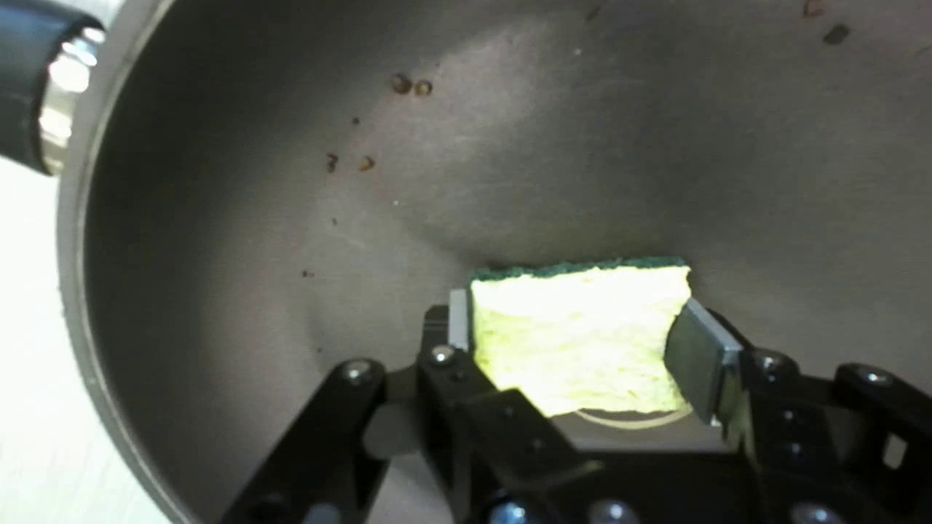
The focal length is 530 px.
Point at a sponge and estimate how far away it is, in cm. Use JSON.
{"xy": [582, 328], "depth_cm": 15.6}
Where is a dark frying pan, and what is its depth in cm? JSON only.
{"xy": [218, 218], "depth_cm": 16.2}
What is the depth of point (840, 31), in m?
0.126
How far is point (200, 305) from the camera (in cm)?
17.2
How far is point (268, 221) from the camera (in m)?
0.172
